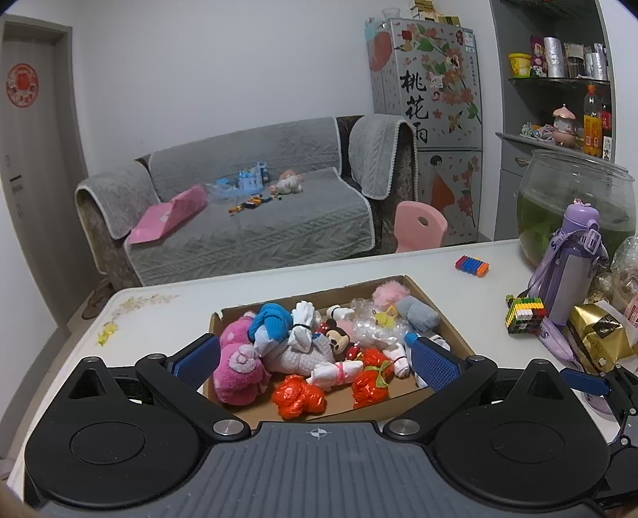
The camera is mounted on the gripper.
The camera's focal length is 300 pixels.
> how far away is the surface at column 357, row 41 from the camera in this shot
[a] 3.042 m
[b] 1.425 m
b
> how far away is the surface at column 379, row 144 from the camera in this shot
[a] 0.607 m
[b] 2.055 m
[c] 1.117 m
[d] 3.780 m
c
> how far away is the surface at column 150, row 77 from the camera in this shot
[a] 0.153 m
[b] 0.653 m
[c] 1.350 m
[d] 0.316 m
c
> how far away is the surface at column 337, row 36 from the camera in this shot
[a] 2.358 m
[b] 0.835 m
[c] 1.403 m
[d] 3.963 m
c
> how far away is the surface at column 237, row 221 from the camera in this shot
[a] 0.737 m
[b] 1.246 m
b
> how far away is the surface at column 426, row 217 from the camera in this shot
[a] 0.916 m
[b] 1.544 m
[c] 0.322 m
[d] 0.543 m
a
